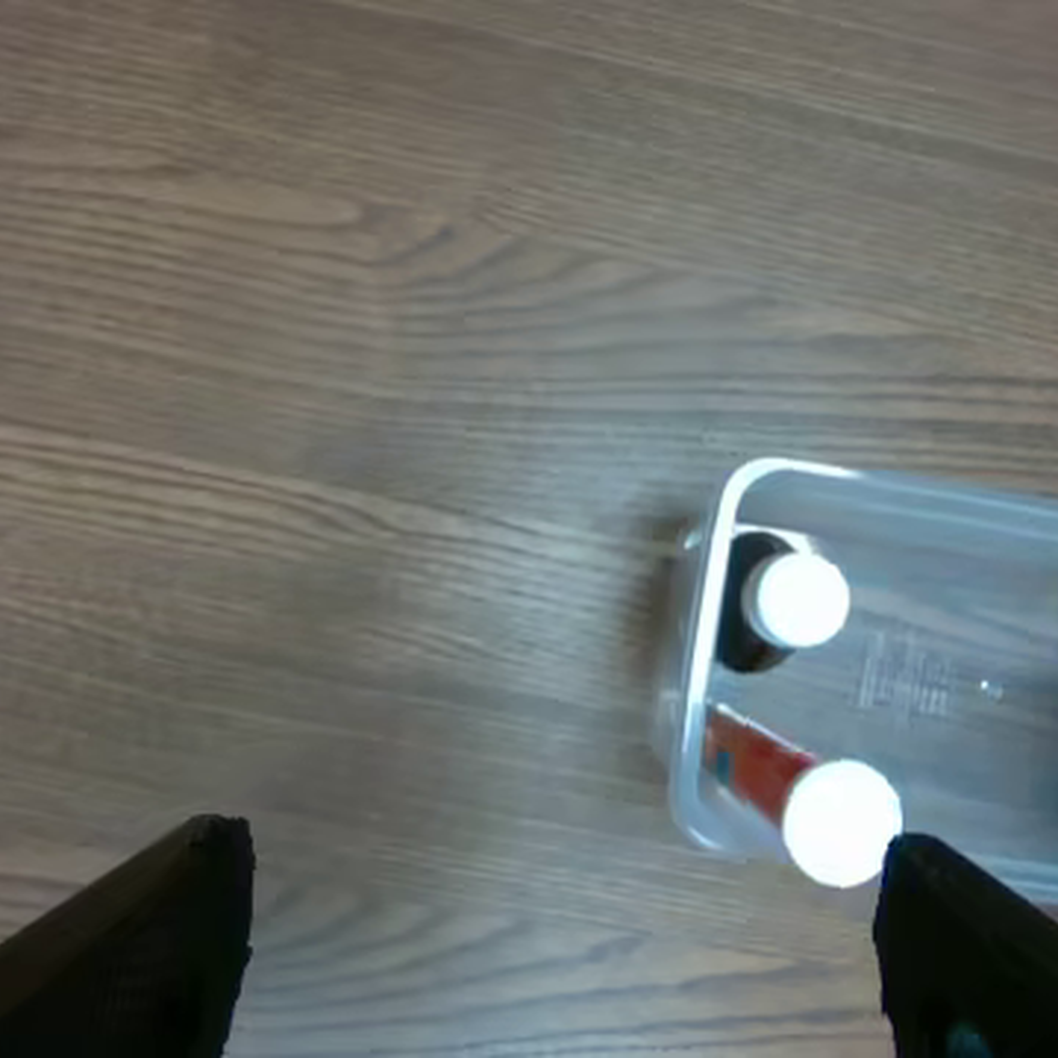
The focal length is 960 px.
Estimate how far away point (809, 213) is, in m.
0.43
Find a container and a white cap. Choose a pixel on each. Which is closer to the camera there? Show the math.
Container: pixel (947, 689), depth ≈ 41.9 cm
White cap: pixel (841, 821), depth ≈ 26.7 cm
Comparison: 26.7 < 41.9
Closer to the camera: white cap
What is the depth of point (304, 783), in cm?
38.7
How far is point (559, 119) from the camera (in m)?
0.42
